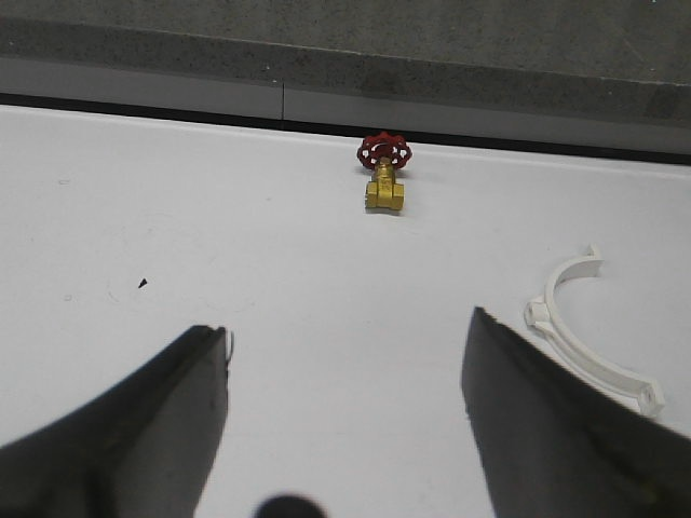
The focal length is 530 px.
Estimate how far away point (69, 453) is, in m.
0.07
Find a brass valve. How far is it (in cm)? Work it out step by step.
Location: (384, 153)
Edge pixels: (375, 207), (388, 134)
Size in pixels = √((388 − 375)² + (207 − 134)²) = 74 px
True size ≈ 7.1 cm
Depth = focal length × true size ÷ size in pixels = 530 × 7.1 ÷ 74 = 50.9 cm
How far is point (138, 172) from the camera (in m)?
0.50
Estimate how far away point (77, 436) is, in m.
0.07
